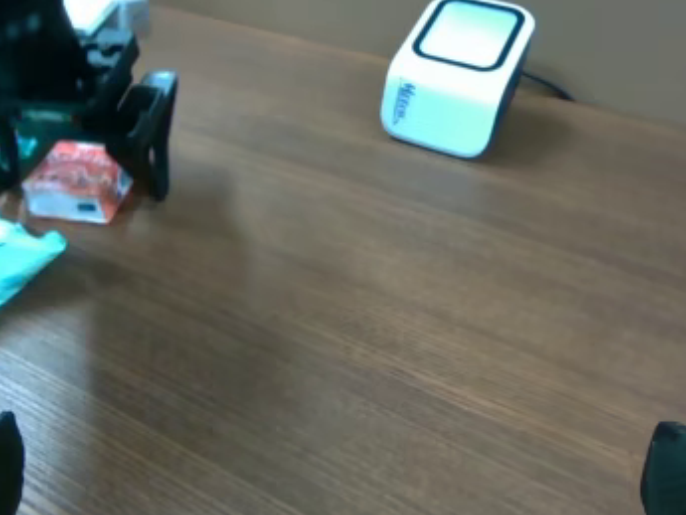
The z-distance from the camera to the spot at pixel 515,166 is 494 mm.
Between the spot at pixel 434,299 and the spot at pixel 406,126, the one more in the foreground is the spot at pixel 434,299.
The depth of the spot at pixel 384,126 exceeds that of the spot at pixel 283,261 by 142 mm.
